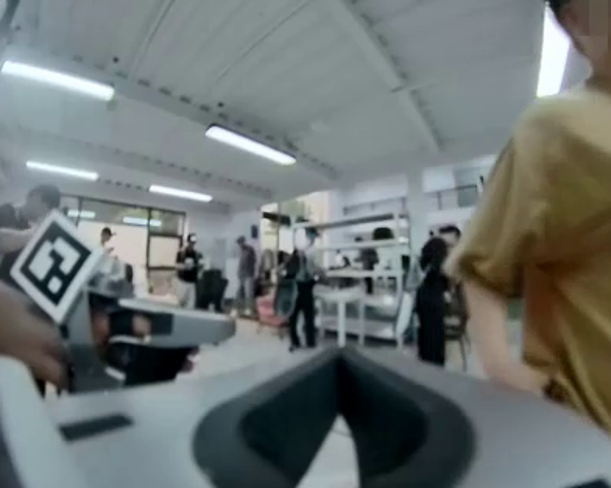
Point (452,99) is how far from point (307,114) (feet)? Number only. 5.4
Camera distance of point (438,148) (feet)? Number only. 8.9
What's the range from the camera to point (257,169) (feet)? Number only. 13.7
